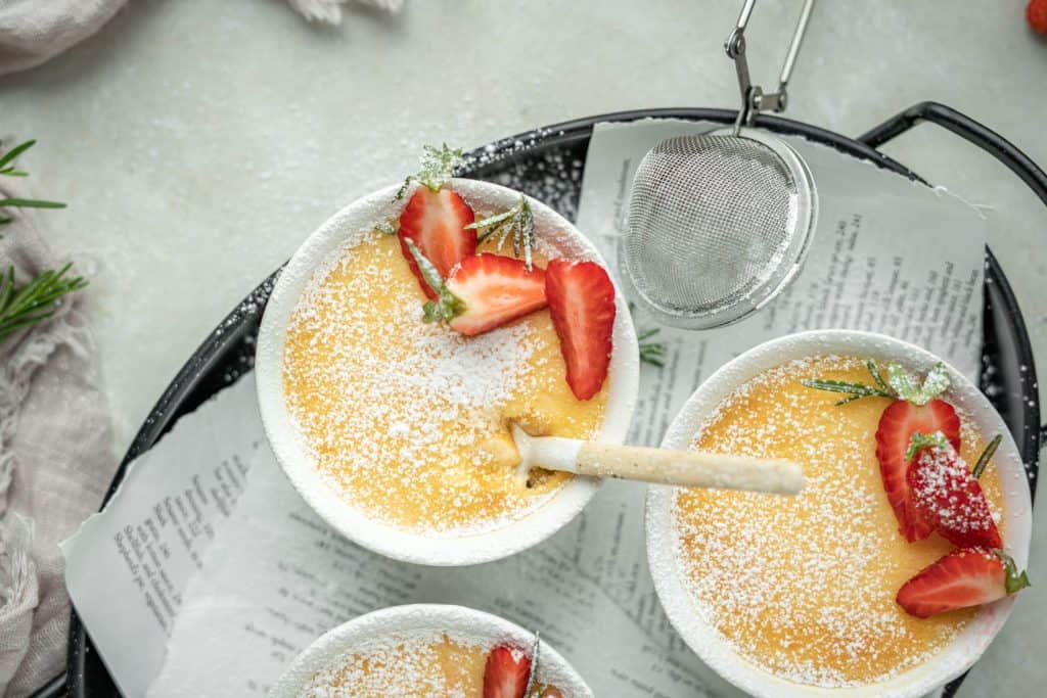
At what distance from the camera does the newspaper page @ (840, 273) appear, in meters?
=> 0.387 meters
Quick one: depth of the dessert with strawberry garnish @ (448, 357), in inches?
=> 14.1 inches
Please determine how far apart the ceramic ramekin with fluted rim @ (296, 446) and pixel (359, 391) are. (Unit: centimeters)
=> 2.0 centimeters
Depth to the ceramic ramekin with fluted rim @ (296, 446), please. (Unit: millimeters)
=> 362 millimeters
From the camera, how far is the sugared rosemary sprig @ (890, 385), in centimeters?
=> 35.7 centimeters
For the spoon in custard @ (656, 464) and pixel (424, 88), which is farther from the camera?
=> pixel (424, 88)
